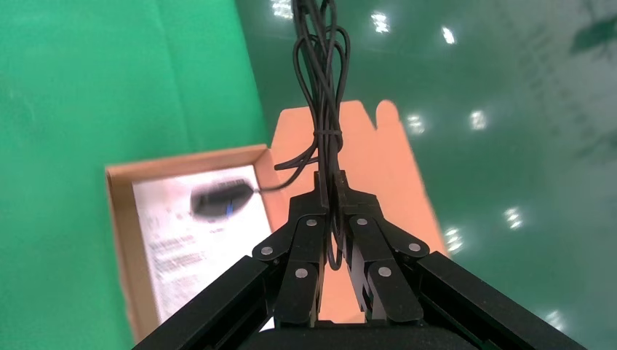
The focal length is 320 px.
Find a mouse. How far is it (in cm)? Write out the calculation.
Location: (217, 200)
Edge pixels: (190, 207), (252, 194)
Apparent size = √((252 - 190)² + (207 - 194)²) = 63 px
Actual size ≈ 7.4 cm
Depth = focal length · actual size / apparent size = 320 · 7.4 / 63 = 37.6 cm
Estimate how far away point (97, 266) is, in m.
0.308
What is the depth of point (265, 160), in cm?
39.0
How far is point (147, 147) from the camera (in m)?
0.357
